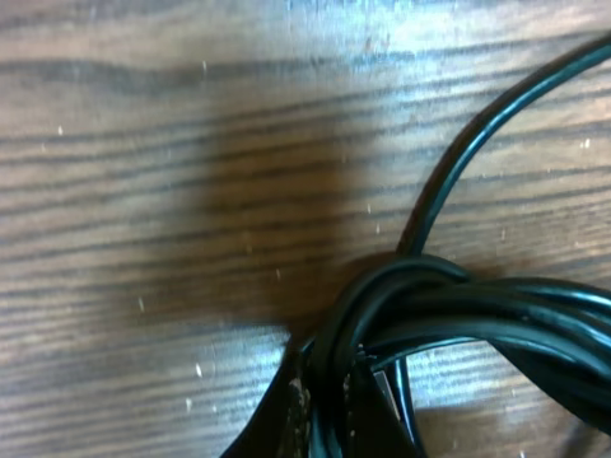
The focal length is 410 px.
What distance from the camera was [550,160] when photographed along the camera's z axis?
0.317 feet

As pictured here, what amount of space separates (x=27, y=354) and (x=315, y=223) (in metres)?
0.081

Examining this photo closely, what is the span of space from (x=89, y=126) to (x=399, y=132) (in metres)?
0.070

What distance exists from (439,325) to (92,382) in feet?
0.296

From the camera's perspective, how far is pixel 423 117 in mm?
94

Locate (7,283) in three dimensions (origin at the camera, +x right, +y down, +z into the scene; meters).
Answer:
(-0.072, 0.013, 0.104)

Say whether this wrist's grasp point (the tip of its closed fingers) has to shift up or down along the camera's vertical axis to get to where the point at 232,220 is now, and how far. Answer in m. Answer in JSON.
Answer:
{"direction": "up", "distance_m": 0.036}

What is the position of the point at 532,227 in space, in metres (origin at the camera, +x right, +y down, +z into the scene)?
(0.058, 0.000, 0.101)

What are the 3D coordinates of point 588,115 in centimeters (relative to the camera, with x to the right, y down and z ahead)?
(6.8, -2.7, 9.4)

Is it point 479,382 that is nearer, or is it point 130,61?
point 130,61

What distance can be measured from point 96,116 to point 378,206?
0.067 meters

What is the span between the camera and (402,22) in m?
0.089

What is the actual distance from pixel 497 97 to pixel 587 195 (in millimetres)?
35

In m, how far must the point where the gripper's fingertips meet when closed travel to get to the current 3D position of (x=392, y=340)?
0.017

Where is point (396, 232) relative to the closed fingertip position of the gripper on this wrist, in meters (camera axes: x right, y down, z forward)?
(0.017, -0.033, 0.006)

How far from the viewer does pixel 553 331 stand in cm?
9.1

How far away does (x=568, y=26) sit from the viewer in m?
0.089

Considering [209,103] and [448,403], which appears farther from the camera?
[448,403]

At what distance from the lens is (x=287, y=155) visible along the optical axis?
0.096m

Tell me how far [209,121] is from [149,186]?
21 mm

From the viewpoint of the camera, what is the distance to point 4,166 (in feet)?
0.319

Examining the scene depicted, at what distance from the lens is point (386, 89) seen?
93 mm

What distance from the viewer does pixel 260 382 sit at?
11.2cm

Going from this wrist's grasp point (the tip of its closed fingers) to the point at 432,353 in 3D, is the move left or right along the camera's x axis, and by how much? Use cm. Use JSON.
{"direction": "right", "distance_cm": 2.8}
